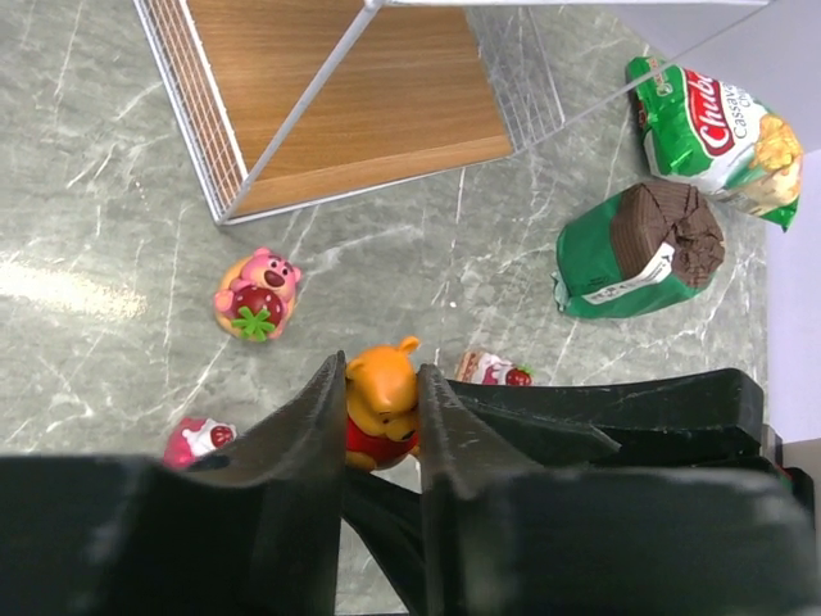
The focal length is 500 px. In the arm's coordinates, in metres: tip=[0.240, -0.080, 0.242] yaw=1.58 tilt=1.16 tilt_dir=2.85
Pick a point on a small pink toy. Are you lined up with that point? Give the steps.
Small pink toy: pixel (195, 440)
Where the gripper would land if lowered vertically: (214, 388)
Offset right in the picture ≈ -0.019 m
Offset up in the picture ≈ -0.031 m
Picture right, in the arm's axes = (cos(yaw), sin(yaw)) = (cos(1.58), sin(1.58)) = (-0.009, 1.000)
Picture up, in the arm's axes = (-sin(yaw), cos(yaw)) = (-1.000, -0.009)
Move = offset right × picture right + offset up × picture up = -0.019 × (-0.009, 1.000) + (-0.031) × (-1.000, -0.009) = (0.031, -0.019) m
New position = tip + move = (0.240, -0.080) + (0.031, -0.019) = (0.271, -0.099) m
Length of the move = √(0.031² + (-0.019)²) = 0.036 m
Lined up (within 0.02 m)? 0.036 ≥ 0.02, so no
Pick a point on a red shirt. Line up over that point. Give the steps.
Red shirt: pixel (366, 442)
Where the gripper would land if lowered vertically: (214, 388)
Offset right in the picture ≈ -0.003 m
Offset up in the picture ≈ -0.021 m
Picture right, in the arm's axes = (cos(yaw), sin(yaw)) = (cos(1.58), sin(1.58)) = (-0.009, 1.000)
Picture up, in the arm's axes = (-sin(yaw), cos(yaw)) = (-1.000, -0.009)
Move = offset right × picture right + offset up × picture up = -0.003 × (-0.009, 1.000) + (-0.021) × (-1.000, -0.009) = (0.021, -0.003) m
New position = tip + move = (0.240, -0.080) + (0.021, -0.003) = (0.261, -0.083) m
Length of the move = √(0.021² + (-0.003)²) = 0.021 m
Lined up before moving (within 0.02 m)? 0.021 ≥ 0.02, so no
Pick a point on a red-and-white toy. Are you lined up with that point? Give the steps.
Red-and-white toy: pixel (494, 371)
Where the gripper would land if lowered vertically: (214, 388)
Offset right in the picture ≈ 0.208 m
Offset up in the picture ≈ 0.018 m
Picture right, in the arm's axes = (cos(yaw), sin(yaw)) = (cos(1.58), sin(1.58)) = (-0.009, 1.000)
Picture up, in the arm's axes = (-sin(yaw), cos(yaw)) = (-1.000, -0.009)
Move = offset right × picture right + offset up × picture up = 0.208 × (-0.009, 1.000) + 0.018 × (-1.000, -0.009) = (-0.020, 0.208) m
New position = tip + move = (0.240, -0.080) + (-0.020, 0.208) = (0.220, 0.128) m
Length of the move = √((-0.020)² + 0.208²) = 0.209 m
Lined up (within 0.02 m)? 0.209 ≥ 0.02, so no
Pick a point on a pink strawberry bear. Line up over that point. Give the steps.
Pink strawberry bear: pixel (257, 295)
Where the gripper would land if lowered vertically: (214, 388)
Offset right in the picture ≈ 0.011 m
Offset up in the picture ≈ 0.056 m
Picture right, in the arm's axes = (cos(yaw), sin(yaw)) = (cos(1.58), sin(1.58)) = (-0.009, 1.000)
Picture up, in the arm's axes = (-sin(yaw), cos(yaw)) = (-1.000, -0.009)
Move = offset right × picture right + offset up × picture up = 0.011 × (-0.009, 1.000) + 0.056 × (-1.000, -0.009) = (-0.056, 0.010) m
New position = tip + move = (0.240, -0.080) + (-0.056, 0.010) = (0.184, -0.070) m
Length of the move = √((-0.056)² + 0.010²) = 0.057 m
Lined up before moving (within 0.02 m)? 0.057 ≥ 0.02, so no
